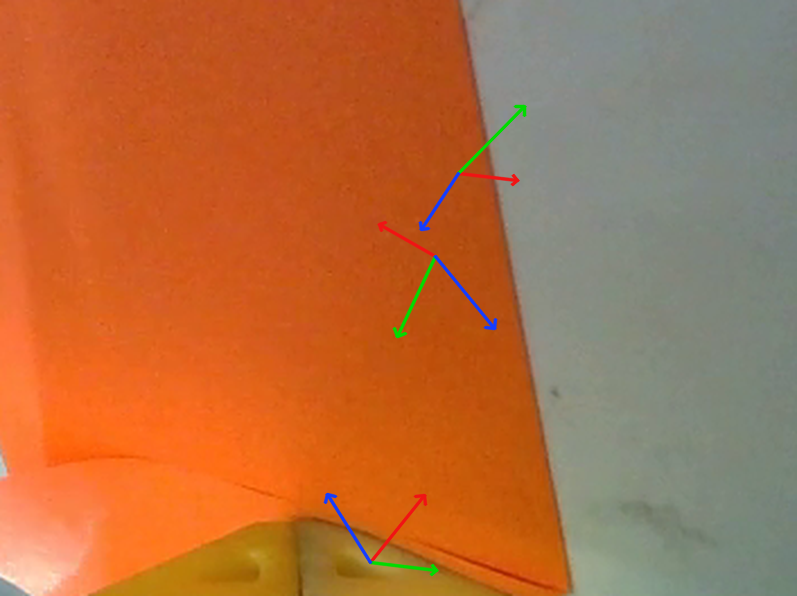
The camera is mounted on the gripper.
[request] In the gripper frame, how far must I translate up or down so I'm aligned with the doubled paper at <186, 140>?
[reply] 4.4 cm up
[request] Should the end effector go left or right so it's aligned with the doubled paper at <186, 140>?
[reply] left
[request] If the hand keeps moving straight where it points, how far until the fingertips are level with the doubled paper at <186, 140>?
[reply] 1.1 cm
